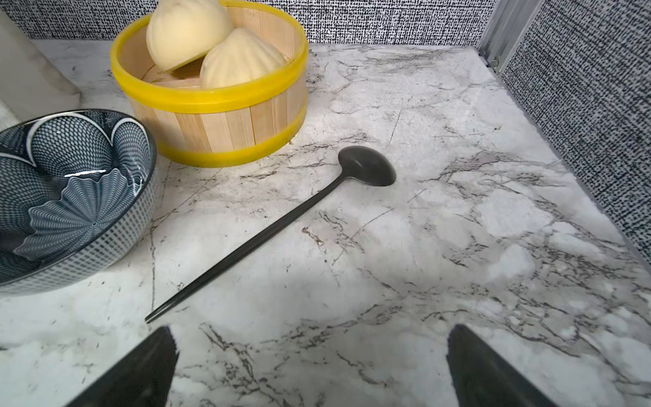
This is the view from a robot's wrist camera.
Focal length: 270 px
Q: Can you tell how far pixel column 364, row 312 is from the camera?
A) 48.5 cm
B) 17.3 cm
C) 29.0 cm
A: B) 17.3 cm
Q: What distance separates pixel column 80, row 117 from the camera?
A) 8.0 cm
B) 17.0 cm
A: B) 17.0 cm
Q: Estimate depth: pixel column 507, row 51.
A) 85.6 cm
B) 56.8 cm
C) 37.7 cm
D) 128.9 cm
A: C) 37.7 cm
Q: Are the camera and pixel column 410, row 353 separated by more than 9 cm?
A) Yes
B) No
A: A) Yes
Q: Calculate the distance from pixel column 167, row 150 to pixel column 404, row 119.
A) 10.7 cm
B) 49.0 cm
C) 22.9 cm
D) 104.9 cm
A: C) 22.9 cm
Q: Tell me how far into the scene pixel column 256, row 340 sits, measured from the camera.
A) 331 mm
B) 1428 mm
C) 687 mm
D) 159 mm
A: D) 159 mm
